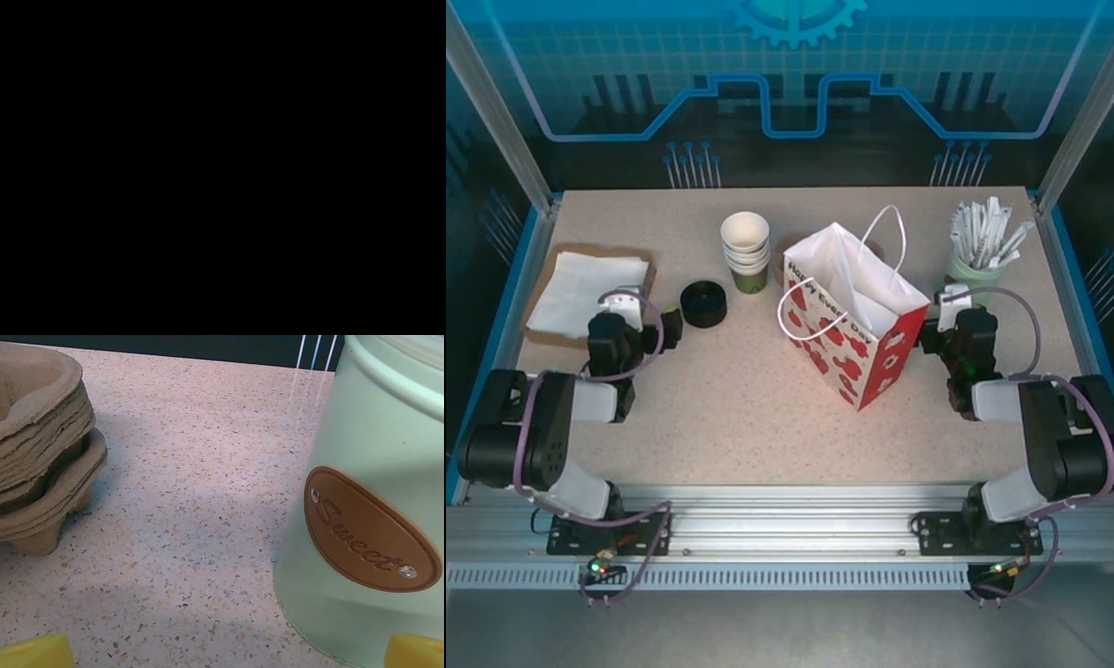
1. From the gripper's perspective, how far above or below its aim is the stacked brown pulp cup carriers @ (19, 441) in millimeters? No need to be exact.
48 millimetres up relative to the gripper axis.
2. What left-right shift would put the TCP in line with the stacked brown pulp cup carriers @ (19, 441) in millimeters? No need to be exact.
My estimate is 89 millimetres to the left.
